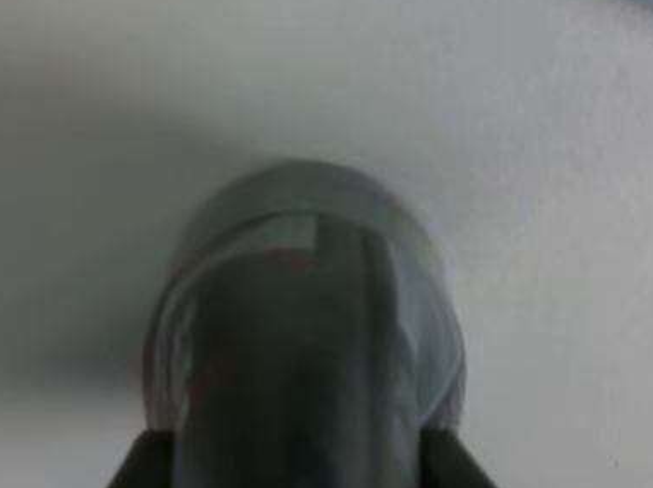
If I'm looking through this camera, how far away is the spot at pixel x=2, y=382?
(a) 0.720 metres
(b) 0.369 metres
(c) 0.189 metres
c
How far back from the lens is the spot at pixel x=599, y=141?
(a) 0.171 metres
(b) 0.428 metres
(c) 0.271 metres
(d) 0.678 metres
a
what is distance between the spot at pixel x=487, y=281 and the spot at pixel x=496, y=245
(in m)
0.007 metres
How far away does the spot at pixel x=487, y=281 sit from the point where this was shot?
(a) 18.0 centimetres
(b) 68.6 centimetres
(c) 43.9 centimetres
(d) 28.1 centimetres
a
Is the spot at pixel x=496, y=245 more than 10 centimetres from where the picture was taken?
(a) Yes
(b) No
a
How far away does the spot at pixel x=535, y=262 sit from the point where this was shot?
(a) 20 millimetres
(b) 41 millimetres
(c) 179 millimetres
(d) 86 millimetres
c
